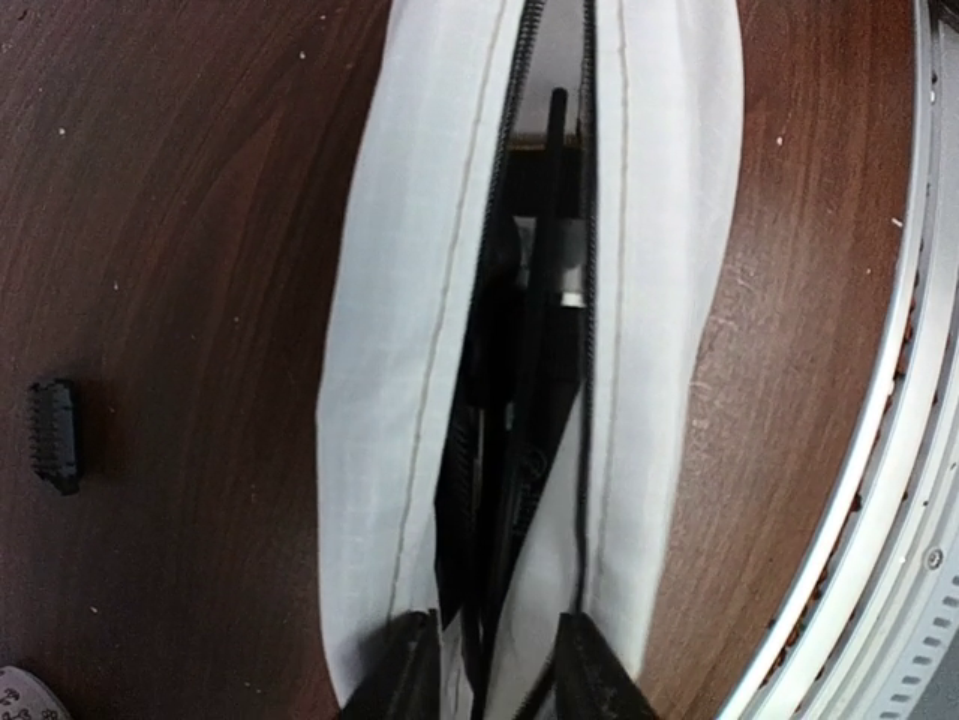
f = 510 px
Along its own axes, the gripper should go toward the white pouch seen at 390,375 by 2cm to the left and 6cm up.
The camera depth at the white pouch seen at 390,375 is 8cm.
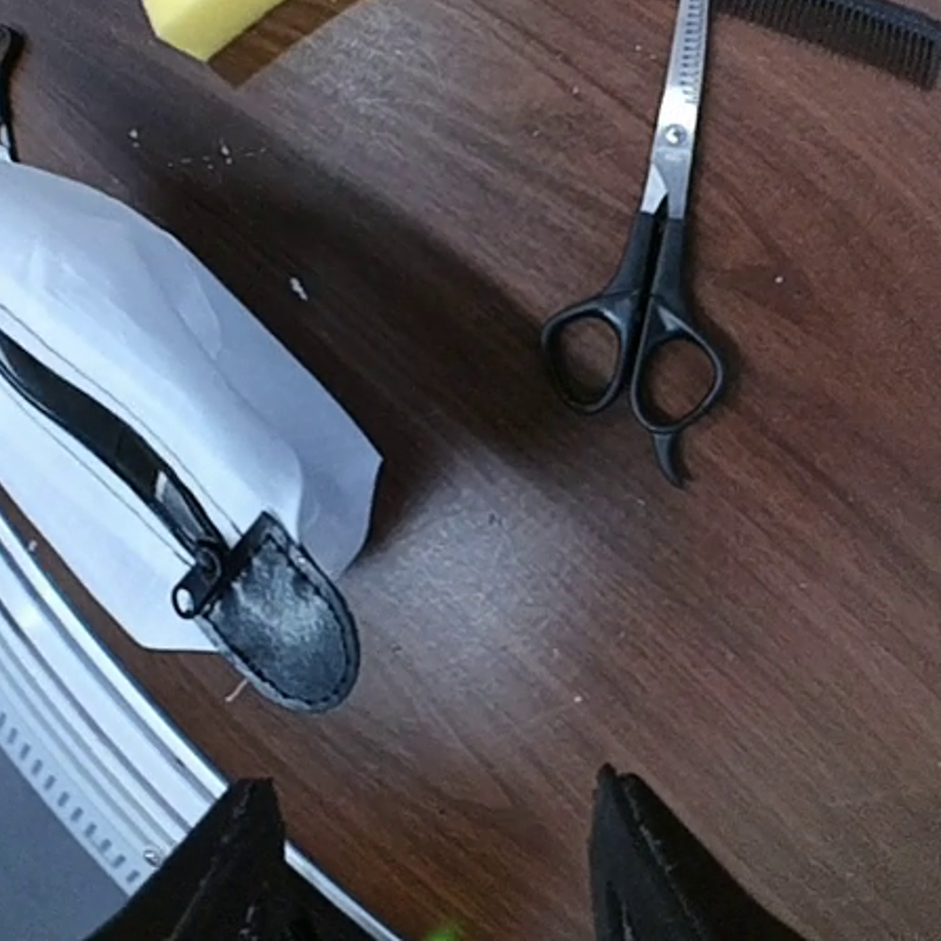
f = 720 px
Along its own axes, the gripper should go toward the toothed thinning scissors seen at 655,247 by 6cm to the right and 6cm up.
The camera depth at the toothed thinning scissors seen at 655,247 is 19cm.
